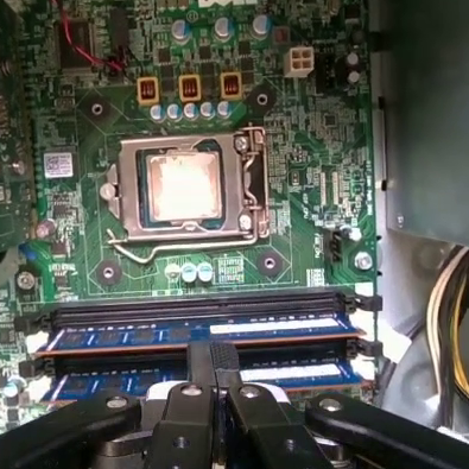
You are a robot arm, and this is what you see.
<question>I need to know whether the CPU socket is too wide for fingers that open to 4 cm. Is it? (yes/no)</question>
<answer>Yes.</answer>
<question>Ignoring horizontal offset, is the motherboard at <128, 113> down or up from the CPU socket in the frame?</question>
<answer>up</answer>
